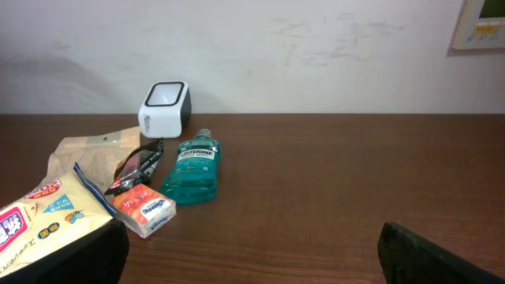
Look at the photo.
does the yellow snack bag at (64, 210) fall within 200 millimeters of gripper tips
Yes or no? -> no
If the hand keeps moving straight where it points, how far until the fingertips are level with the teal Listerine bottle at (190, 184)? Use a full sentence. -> The forward distance from the fingertips along the gripper's pointing direction to the teal Listerine bottle at (190, 184) is 224 millimeters.
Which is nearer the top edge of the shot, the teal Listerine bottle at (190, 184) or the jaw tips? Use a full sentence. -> The teal Listerine bottle at (190, 184) is nearer the top of the shot than the jaw tips.
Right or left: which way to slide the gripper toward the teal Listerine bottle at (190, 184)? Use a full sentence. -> To grasp the teal Listerine bottle at (190, 184), the jaws have to slide left.
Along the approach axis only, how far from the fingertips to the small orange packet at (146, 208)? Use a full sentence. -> The axial distance from the jaws to the small orange packet at (146, 208) is 179 millimeters.
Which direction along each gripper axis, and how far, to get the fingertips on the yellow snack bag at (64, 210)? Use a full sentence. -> The fingertips will meet the yellow snack bag at (64, 210) after a gripper-frame move of 212 millimeters to the left, 120 millimeters down and 155 millimeters forward.
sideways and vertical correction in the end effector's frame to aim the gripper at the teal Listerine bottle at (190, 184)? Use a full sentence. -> The alignment correction needed for the teal Listerine bottle at (190, 184) in the gripper's own frame is 84 millimeters to the left and 130 millimeters down.
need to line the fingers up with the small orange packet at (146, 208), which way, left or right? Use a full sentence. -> To bring the tool in line with the small orange packet at (146, 208), nudge it left.
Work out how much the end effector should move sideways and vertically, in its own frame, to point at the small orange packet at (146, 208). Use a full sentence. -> Aligning the claw with the small orange packet at (146, 208) in the tool frame takes 130 millimeters to the left and 136 millimeters down.
